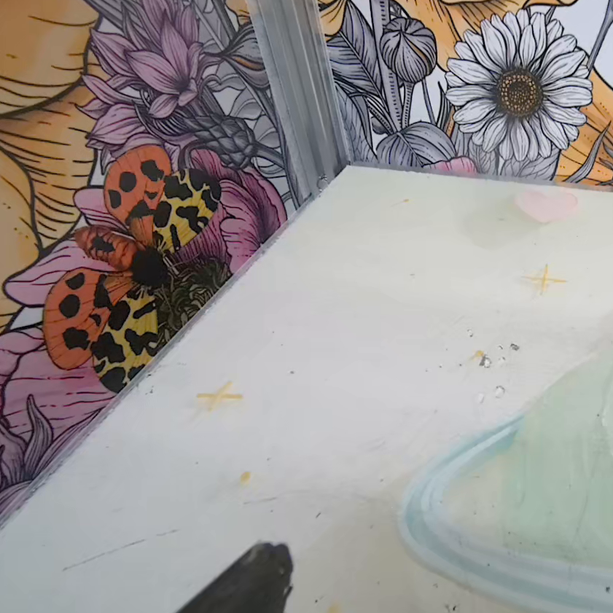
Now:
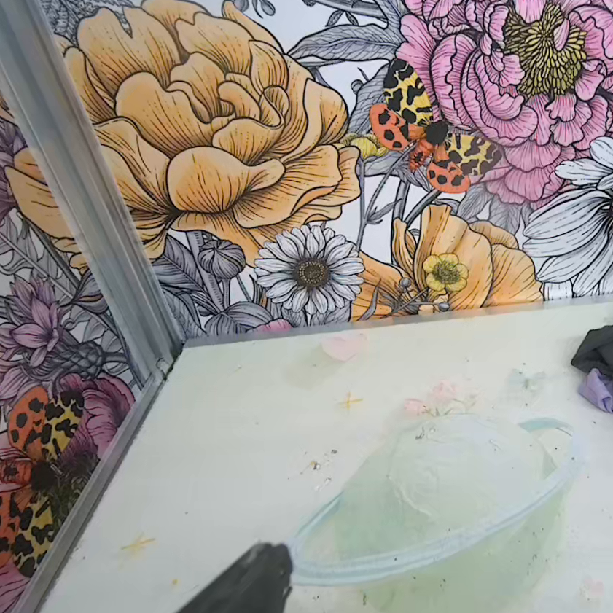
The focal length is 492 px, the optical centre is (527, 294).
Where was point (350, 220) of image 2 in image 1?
[591, 10]
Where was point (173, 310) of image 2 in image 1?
[344, 117]
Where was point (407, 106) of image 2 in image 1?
out of view
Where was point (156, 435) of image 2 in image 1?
[288, 256]
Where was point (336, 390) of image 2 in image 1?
[528, 259]
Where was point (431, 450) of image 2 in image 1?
out of view
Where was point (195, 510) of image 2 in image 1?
[305, 373]
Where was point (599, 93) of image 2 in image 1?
out of view
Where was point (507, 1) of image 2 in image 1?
out of view
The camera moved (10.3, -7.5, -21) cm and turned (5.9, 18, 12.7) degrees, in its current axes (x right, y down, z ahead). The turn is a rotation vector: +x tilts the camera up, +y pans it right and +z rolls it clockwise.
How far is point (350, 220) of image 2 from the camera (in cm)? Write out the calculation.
In image 1: (591, 10)
Lens distortion: small, but non-square pixels can throw off triangulation
Depth by eye ≈ 60.2 cm
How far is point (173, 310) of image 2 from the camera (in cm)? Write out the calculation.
In image 1: (344, 117)
Lens distortion: small, but non-square pixels can throw off triangulation
Depth by eye ≈ 61.5 cm
